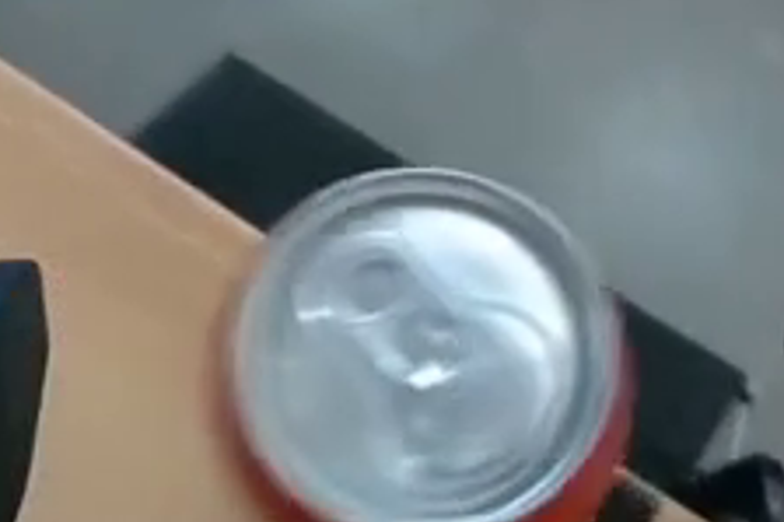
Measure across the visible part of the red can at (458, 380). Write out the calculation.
True span ~ 6.0 cm
Edges: (222, 380), (628, 380)
Span in the image = 628 - 222 = 406 px
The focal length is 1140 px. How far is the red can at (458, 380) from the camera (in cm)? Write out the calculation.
Depth = focal length * true span / span in the image = 1140 * 6.0 / 406 = 16.8 cm
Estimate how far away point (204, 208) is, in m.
0.313
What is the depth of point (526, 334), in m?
0.165
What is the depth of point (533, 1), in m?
1.482
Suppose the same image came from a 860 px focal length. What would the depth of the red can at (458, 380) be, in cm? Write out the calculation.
Depth = focal length * true span / span in the image = 860 * 6.0 / 406 = 12.7 cm
